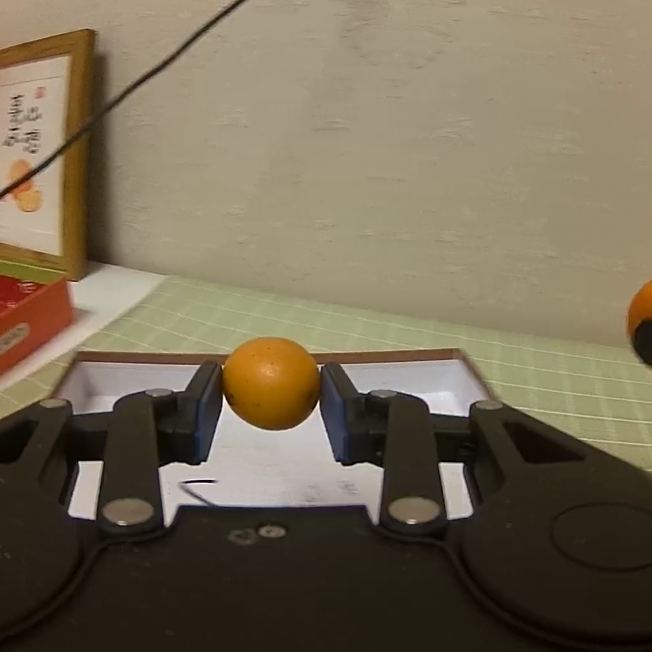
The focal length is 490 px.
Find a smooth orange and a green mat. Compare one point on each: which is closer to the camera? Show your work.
Smooth orange: pixel (270, 383), depth: about 14.4 cm
Green mat: pixel (512, 342), depth: about 47.7 cm
Compare the depths: 14.4 < 47.7
Closer to the camera: smooth orange
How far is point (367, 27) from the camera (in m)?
0.485
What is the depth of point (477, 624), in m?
0.039
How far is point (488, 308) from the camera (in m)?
0.531
